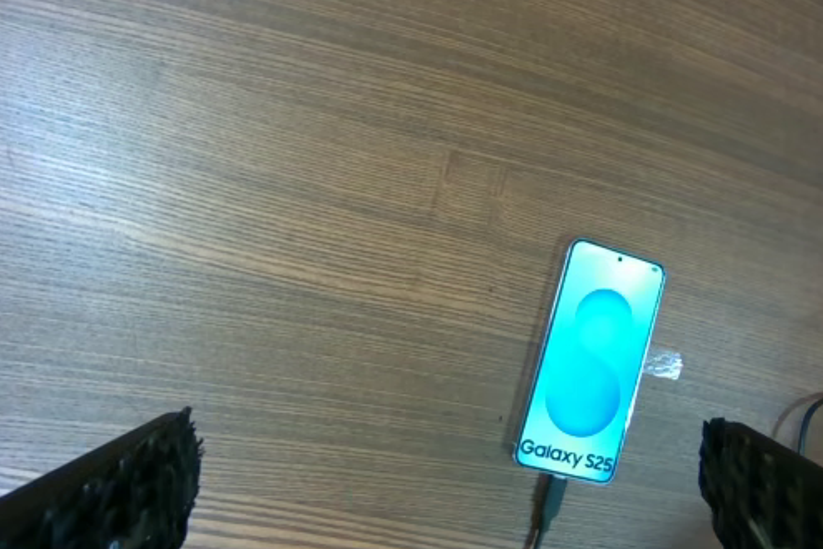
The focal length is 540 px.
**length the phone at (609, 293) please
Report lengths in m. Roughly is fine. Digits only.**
0.14

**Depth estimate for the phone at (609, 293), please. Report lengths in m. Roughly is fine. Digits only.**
0.35

